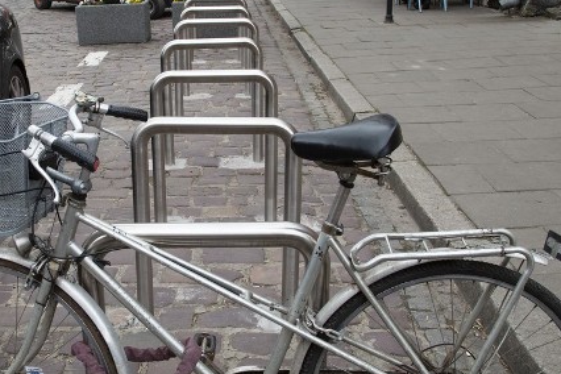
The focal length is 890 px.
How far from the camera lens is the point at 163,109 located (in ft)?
18.3

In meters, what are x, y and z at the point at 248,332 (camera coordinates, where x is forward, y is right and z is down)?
(4.00, -0.15, 0.65)

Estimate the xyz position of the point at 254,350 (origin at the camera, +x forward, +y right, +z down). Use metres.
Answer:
(3.83, -0.11, 0.70)

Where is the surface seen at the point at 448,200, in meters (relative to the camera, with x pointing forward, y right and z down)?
(5.35, 0.97, 0.08)

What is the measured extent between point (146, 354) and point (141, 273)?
75 cm

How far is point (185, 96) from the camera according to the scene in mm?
8965

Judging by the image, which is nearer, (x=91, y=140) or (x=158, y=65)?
(x=91, y=140)

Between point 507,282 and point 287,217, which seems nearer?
point 507,282

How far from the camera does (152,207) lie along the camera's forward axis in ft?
17.3

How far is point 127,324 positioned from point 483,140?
3584 mm

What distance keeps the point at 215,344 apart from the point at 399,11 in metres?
13.7

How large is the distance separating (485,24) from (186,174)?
828 cm

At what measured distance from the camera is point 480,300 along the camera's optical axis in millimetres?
2658

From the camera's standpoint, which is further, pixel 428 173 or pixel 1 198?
pixel 428 173

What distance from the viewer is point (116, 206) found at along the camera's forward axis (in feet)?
18.7

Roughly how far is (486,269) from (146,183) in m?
1.62

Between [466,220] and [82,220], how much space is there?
2954mm

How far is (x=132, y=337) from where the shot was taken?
3012 mm

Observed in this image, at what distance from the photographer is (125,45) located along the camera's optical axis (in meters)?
13.3

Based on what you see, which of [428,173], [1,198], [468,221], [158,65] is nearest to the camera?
[1,198]

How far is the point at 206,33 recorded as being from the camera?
41.9 feet

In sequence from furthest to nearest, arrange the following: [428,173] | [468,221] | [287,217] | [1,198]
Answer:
[428,173], [468,221], [287,217], [1,198]

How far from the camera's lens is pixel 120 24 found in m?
13.3
